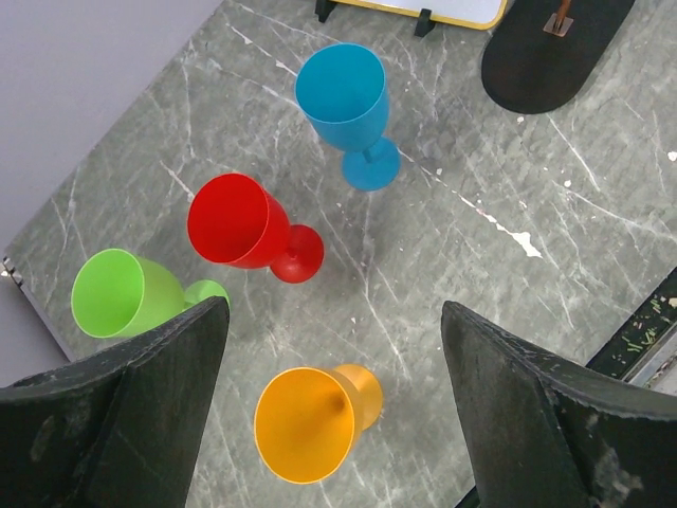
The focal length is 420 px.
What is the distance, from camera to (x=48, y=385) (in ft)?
0.237

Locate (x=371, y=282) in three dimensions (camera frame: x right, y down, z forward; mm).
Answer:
(41, 30, 493)

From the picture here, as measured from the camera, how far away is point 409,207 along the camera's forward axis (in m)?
0.499

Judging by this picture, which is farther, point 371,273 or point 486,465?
point 371,273

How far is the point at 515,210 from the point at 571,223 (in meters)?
0.060

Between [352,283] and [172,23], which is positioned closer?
[352,283]

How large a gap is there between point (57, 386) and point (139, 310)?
0.331 meters

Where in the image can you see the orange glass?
(308, 424)

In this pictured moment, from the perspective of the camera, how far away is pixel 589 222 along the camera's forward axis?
0.445m

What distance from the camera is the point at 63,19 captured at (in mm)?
511

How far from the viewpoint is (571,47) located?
1.561 feet

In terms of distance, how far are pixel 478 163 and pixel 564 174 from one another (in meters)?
0.094

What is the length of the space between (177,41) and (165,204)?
0.263m

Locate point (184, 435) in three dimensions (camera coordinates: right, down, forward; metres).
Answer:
(-0.043, 0.050, 0.115)

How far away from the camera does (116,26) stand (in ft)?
1.839

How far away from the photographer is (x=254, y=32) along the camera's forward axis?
0.615m

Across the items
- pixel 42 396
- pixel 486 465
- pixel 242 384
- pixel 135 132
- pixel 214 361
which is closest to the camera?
pixel 42 396

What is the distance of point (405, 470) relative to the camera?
442 millimetres
